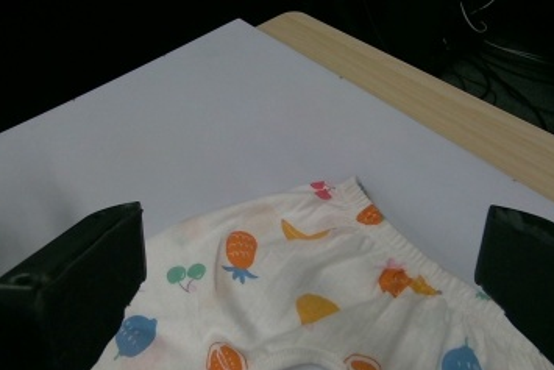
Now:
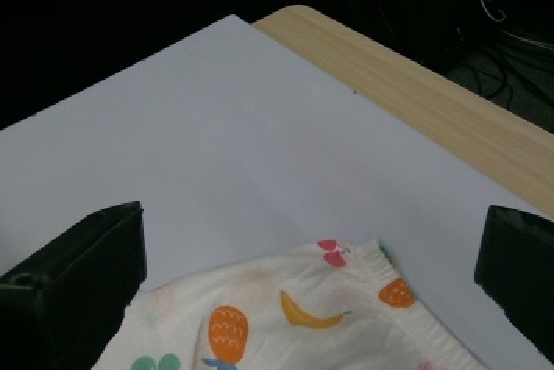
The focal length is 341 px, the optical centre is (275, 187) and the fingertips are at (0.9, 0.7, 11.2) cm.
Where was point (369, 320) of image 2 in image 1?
[348, 234]
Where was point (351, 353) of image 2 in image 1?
[335, 255]
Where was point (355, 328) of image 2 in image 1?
[338, 240]
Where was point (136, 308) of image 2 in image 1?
[169, 233]
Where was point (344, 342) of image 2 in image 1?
[329, 249]
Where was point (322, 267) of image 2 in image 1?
[313, 201]
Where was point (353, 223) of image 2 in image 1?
[338, 171]
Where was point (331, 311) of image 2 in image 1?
[320, 229]
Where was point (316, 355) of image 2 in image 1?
[308, 257]
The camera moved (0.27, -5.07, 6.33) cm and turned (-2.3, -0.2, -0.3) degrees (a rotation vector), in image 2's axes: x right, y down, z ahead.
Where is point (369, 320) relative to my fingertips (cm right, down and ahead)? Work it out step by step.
Match in image 1: (348, 234)
Lens distortion: small
Corrected for the turn = (348, 234) rotated by (2.3, 0.2, 0.3) degrees = (349, 221)
Shift in y = 221 - 320 = -99 px
Pixels from centre = 221 - 187 = 34 px
Depth = (focal length * move down - pixels from centre * move ahead) / shift = (341 * (-5.07) - 34 * 6.33) / (-99) = (-1728.87 - 215.22) / (-99) = -1944.09 / (-99) = 19.6 cm
Right of the camera ≈ 5.4 cm
Down from the camera ≈ 7.8 cm
Offset = (right, down, depth) - fingertips = (5.4, 7.8, 19.6) - (0.9, 0.7, 11.2) = (4.5, 7.1, 8.4) cm
Between the fingers? no
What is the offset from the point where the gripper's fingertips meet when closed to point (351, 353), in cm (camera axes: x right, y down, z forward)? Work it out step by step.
Match in image 1: (335, 255)
Lens distortion: small
Corrected for the turn = (335, 255) rotated by (2.3, 0.2, 0.3) degrees = (335, 241)
Shift in y = 241 - 353 = -112 px
Pixels from centre = 241 - 187 = 54 px
Depth = (focal length * move down - pixels from centre * move ahead) / shift = (341 * (-5.07) - 54 * 6.33) / (-112) = (-1728.87 - 341.82) / (-112) = -2070.69 / (-112) = 18.5 cm
Right of the camera = (x - centre x) * depth / focal length = (351 - 275) * 18.5 / 341 = 4.1 cm
Down from the camera = (y - centre y) * depth / focal length = (353 - 187) * 18.5 / 341 = 9.0 cm
Offset = (right, down, depth) - fingertips = (4.1, 9.0, 18.5) - (0.9, 0.7, 11.2) = (3.2, 8.3, 7.3) cm
Between the fingers? no
